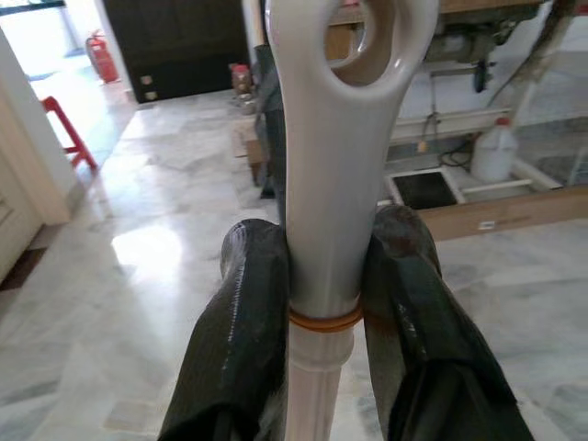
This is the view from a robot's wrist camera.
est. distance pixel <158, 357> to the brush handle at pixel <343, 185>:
102 centimeters.
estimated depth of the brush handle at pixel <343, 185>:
7 centimeters.
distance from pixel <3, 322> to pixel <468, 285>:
137 centimeters.
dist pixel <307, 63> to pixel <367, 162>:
2 centimeters.
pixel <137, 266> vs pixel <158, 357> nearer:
Pixel <158, 357>.
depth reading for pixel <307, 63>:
6 centimeters.
